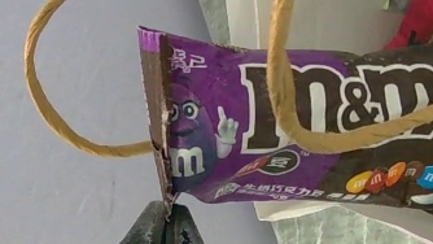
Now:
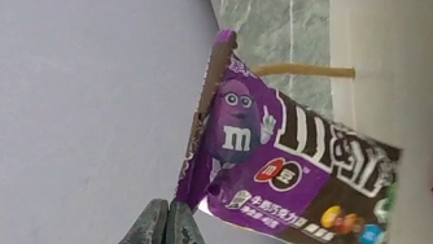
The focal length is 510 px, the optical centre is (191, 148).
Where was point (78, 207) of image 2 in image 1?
[11, 126]
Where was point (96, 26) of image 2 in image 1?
out of view
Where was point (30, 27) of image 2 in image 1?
out of view
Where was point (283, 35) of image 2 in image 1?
out of view
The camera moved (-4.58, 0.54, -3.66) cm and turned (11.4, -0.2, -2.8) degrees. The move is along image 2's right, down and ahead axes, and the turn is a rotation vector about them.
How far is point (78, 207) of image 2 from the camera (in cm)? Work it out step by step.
Match in image 1: (11, 126)
Lens distortion: small
Corrected for the turn = (11, 126) rotated by (-11.4, 0.2, 2.8) degrees = (10, 219)
Parallax in x = 10 - 78 = -68 px
Pixels from centre = 10 - 191 = -181 px
Depth = (focal length * move right - pixels from centre * move ahead) / parallax = (510 * (-4.58) - (-181) * (-3.66)) / (-68) = (-2335.8 - 662.46) / (-68) = -2998.26 / (-68) = 44.1 cm
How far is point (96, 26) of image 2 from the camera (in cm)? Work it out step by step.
Match in image 1: out of view, so can't triangulate
Estimated depth ~ 52.3 cm
